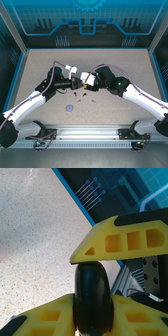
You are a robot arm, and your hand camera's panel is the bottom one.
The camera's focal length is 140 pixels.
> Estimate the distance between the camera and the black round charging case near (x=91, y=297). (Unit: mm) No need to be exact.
70 millimetres
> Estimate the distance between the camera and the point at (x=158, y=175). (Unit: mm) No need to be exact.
541 millimetres
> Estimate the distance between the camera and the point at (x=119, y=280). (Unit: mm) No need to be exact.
628 millimetres
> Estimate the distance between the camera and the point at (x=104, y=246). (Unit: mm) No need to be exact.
79 millimetres
